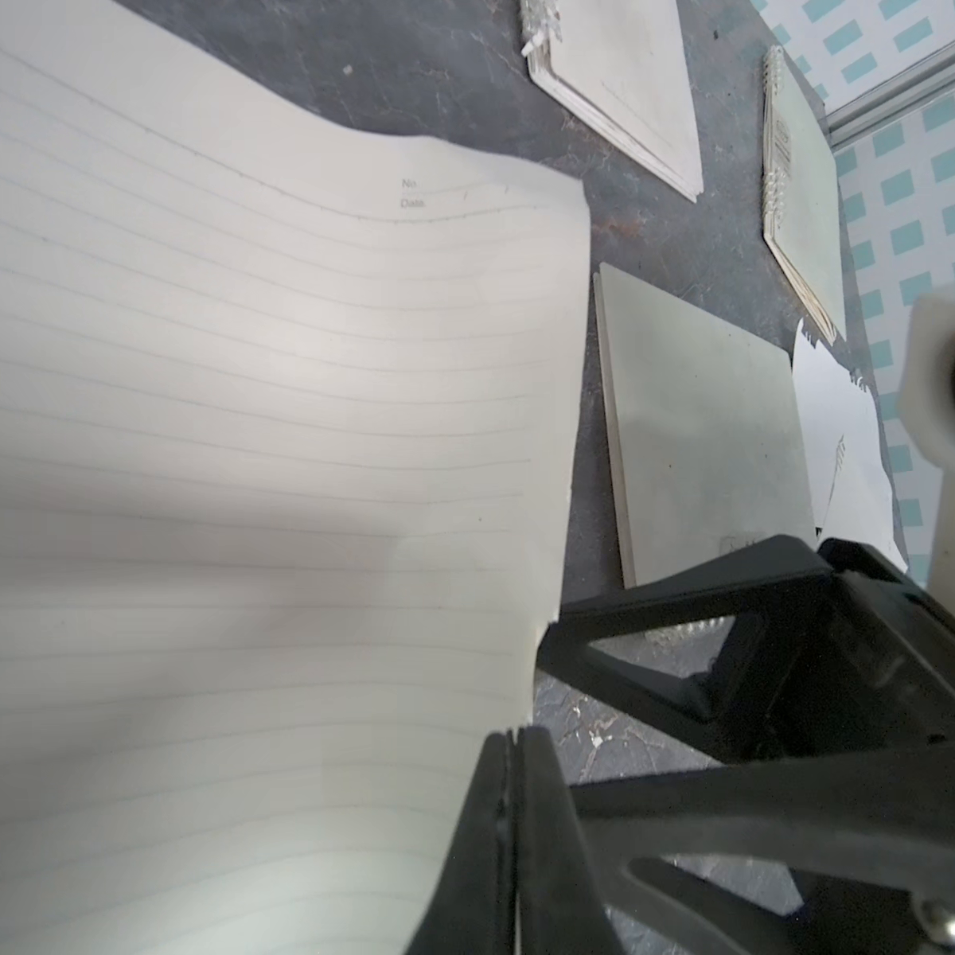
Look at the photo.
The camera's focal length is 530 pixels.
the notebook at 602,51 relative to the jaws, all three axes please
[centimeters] 4.7 centimeters to the right; 13.8 centimeters up; 25.2 centimeters forward
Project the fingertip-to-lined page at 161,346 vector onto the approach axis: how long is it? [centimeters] about 5.4 centimeters
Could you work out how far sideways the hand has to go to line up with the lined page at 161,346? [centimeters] 7.6 centimeters to the left
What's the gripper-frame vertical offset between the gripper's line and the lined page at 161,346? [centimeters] 5.7 centimeters up
